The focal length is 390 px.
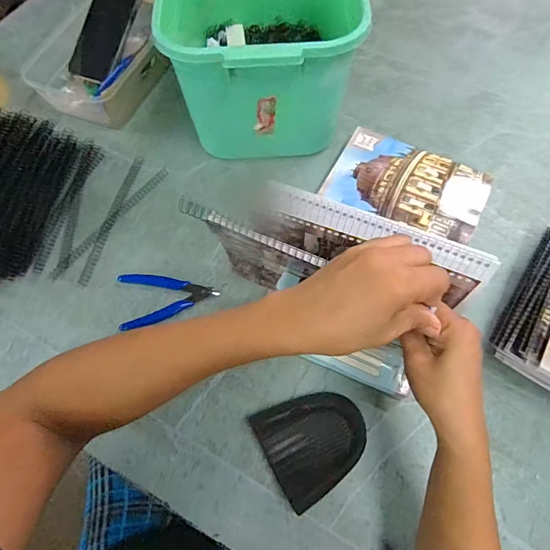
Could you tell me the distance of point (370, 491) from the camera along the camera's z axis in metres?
0.401

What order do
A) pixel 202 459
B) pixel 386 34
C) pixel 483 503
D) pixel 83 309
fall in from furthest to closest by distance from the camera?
pixel 386 34
pixel 83 309
pixel 202 459
pixel 483 503

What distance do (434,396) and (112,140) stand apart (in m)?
0.567

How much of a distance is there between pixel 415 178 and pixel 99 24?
0.570 metres

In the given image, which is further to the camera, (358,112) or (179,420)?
(358,112)

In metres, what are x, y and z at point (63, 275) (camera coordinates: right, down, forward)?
(-0.279, 0.000, 0.509)

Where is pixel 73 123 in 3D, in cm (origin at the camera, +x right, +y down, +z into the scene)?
(-30.7, -23.0, 59.0)

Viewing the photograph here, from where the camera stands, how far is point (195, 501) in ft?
1.326

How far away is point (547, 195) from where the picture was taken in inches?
21.34

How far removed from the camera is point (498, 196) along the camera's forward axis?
0.541 meters

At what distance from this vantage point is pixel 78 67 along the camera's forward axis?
648 millimetres

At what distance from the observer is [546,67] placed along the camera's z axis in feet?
2.039

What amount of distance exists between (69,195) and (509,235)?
0.609m

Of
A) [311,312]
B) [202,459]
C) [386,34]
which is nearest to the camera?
[311,312]

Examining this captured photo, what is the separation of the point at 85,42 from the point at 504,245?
2.360 feet

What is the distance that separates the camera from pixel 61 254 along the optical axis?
520 millimetres

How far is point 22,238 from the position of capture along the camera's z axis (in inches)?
20.38

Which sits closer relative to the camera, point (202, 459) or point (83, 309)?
point (202, 459)

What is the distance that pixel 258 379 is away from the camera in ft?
1.464

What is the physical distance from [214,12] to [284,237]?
20.38 inches

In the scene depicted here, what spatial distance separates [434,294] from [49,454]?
0.269 meters

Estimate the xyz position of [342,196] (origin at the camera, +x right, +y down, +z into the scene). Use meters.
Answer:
(0.089, -0.103, 0.508)
